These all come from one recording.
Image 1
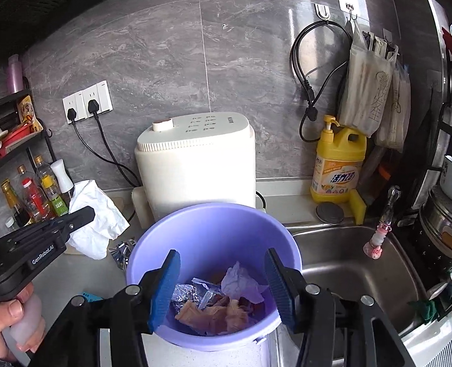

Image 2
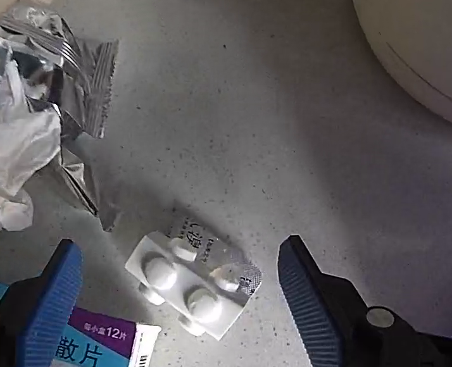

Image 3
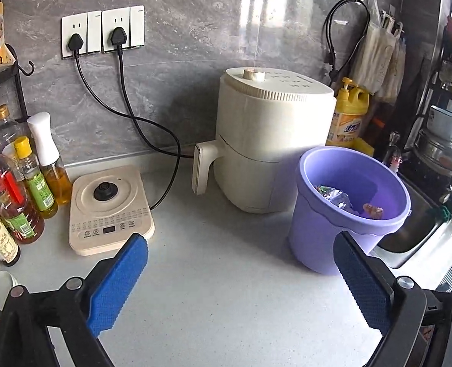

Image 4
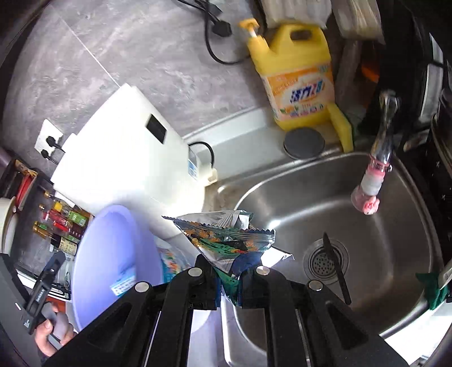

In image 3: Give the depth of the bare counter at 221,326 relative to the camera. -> Roughly 293 mm.
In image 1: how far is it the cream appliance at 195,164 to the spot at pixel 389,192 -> Roughly 448 mm.
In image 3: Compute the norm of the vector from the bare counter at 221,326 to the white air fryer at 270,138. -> Roughly 294 mm.
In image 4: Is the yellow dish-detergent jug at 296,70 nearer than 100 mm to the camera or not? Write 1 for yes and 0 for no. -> 0
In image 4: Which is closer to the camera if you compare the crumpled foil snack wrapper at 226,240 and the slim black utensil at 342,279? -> The crumpled foil snack wrapper.
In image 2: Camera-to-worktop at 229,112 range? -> Roughly 170 mm.
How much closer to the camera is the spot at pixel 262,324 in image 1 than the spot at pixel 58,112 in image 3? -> 268 mm.
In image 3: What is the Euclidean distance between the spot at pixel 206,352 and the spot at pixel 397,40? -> Roughly 900 mm.
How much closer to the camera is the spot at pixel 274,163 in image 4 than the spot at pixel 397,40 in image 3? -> 170 mm.
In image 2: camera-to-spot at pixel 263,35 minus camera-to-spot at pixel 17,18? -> Roughly 51 mm.
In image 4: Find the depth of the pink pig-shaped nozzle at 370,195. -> Roughly 161 mm.
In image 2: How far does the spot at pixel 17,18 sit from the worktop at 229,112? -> Roughly 102 mm.
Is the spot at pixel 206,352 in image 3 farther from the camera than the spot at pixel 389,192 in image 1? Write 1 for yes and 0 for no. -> 0
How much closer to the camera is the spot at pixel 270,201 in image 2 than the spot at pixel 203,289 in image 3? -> 182 mm.
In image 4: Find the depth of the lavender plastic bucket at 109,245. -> Roughly 219 mm.
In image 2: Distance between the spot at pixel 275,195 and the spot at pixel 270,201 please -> Roughly 3 mm.
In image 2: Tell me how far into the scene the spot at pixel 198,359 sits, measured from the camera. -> Roughly 134 mm.
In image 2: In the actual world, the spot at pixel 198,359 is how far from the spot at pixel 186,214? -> Roughly 57 mm.
